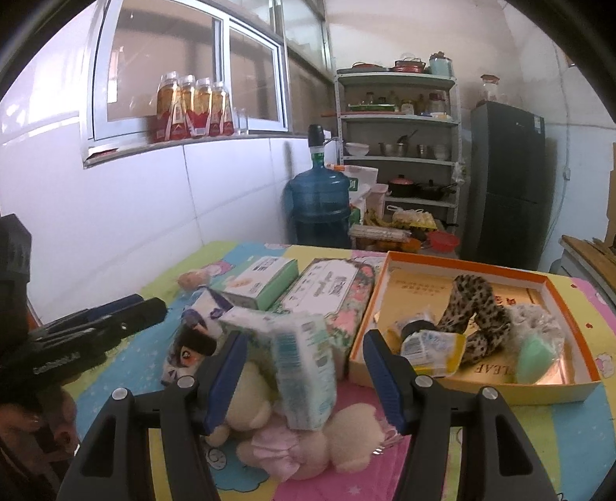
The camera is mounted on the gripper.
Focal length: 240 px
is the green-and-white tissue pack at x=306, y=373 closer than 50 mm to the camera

No

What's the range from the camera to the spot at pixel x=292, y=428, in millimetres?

Approx. 126 mm

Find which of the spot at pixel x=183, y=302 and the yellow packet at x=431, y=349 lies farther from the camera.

The spot at pixel x=183, y=302

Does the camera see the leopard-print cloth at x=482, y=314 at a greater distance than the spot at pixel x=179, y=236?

No

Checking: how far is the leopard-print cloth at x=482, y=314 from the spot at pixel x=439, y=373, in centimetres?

Approx. 9 cm

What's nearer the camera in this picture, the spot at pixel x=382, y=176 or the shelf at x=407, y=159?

The shelf at x=407, y=159

